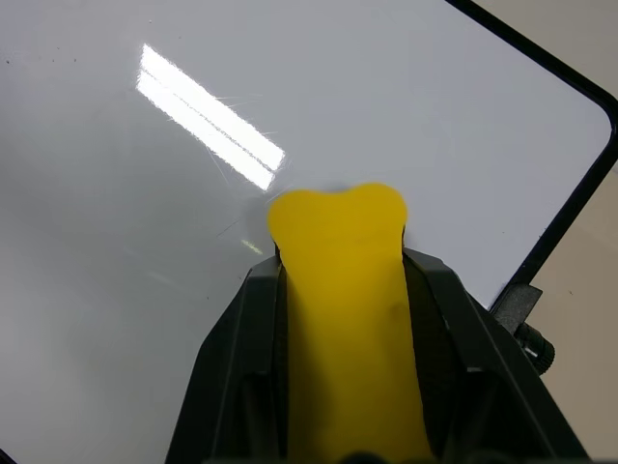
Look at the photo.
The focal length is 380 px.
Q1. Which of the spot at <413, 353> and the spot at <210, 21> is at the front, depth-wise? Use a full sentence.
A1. Of the spot at <413, 353> and the spot at <210, 21>, the one in front from the camera's view is the spot at <413, 353>.

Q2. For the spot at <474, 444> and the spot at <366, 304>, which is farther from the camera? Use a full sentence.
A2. When the spot at <474, 444> and the spot at <366, 304> are compared by camera distance, the farther is the spot at <366, 304>.

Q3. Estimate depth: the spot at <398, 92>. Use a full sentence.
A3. The z-distance from the camera to the spot at <398, 92> is 4.6 inches.

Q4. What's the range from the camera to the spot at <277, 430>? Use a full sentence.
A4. The depth of the spot at <277, 430> is 2.6 inches.

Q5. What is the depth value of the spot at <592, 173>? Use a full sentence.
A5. The estimated depth of the spot at <592, 173> from the camera is 4.3 inches.

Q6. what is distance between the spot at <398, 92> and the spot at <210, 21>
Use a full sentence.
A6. The segment joining the spot at <398, 92> and the spot at <210, 21> has a length of 2.4 inches.

